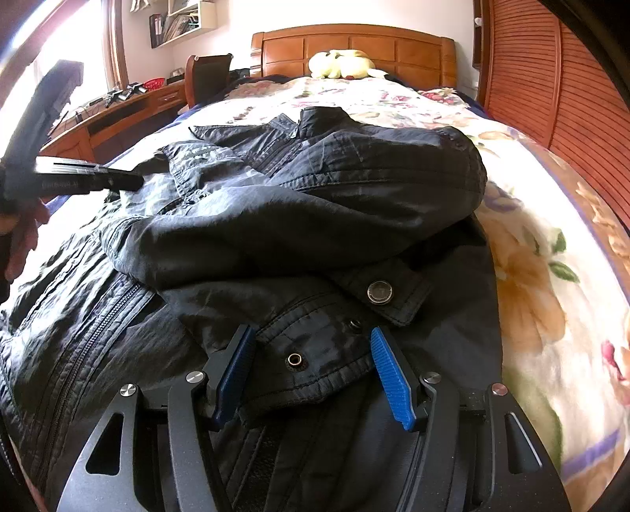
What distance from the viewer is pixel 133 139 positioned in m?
1.018

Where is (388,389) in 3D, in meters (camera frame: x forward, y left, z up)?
(0.081, -0.028, -0.045)

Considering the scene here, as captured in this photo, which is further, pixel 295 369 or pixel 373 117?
pixel 373 117

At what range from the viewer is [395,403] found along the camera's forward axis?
2.80 inches

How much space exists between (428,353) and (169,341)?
0.456 feet

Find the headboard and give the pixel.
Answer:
(354, 43)

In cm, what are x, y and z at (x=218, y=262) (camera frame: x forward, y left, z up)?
(12.4, 5.3, 0.4)

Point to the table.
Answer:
(118, 118)

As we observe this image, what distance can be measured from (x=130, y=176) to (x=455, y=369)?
1.076 ft

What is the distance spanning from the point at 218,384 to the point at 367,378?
69mm

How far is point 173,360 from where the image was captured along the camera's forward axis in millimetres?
108

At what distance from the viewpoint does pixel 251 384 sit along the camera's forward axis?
97mm

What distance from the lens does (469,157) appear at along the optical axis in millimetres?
129

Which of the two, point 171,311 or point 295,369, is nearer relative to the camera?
point 295,369

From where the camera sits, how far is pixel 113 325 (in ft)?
0.373

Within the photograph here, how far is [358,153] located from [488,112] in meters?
1.317

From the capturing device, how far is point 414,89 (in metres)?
1.083

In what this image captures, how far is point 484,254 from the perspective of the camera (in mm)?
145

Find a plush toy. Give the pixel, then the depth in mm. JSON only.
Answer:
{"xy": [339, 65], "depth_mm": 1016}

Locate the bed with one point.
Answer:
(551, 252)

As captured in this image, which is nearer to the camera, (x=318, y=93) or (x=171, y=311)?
(x=171, y=311)

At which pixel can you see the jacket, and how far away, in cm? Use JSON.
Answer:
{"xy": [299, 221], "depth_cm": 11.8}
